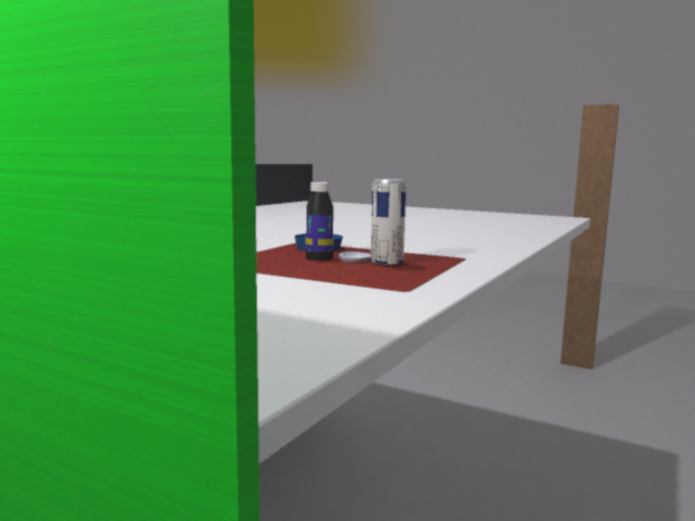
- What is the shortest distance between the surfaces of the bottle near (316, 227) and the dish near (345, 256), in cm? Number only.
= 1.1
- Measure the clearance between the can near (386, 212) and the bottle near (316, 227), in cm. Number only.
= 6.7
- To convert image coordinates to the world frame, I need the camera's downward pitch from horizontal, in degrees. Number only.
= 10
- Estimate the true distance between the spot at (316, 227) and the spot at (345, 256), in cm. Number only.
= 6.7
